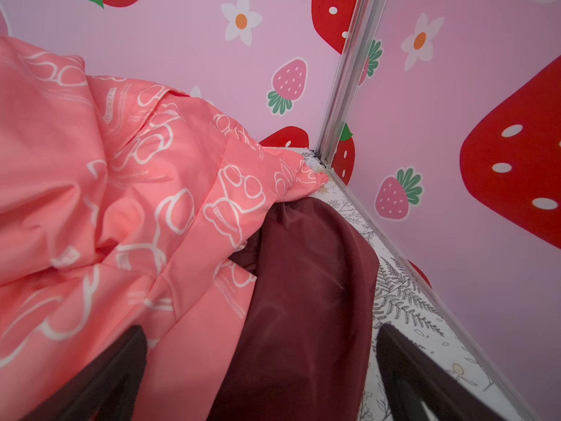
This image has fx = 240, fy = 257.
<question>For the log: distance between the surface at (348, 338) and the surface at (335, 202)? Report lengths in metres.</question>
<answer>0.205</answer>
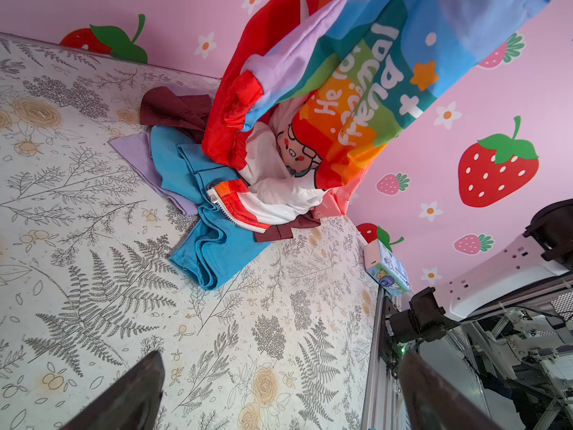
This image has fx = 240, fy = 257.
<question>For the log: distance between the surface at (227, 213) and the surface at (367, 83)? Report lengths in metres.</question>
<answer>0.257</answer>
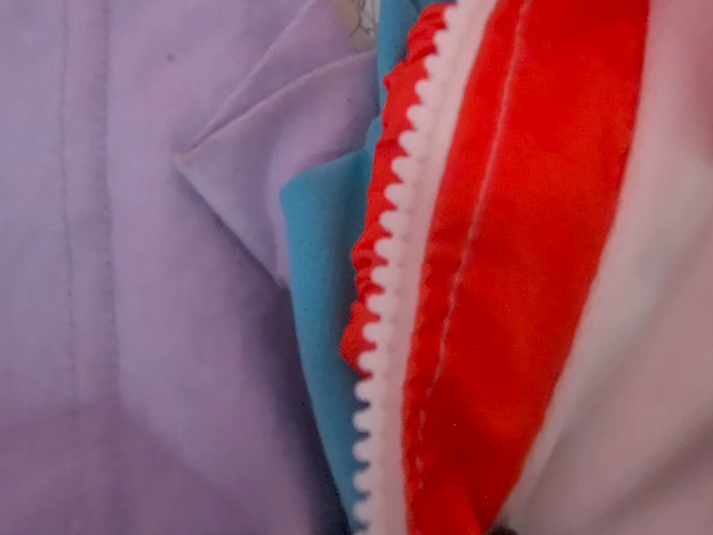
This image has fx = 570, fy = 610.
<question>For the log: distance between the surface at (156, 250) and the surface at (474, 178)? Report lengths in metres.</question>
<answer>0.061</answer>
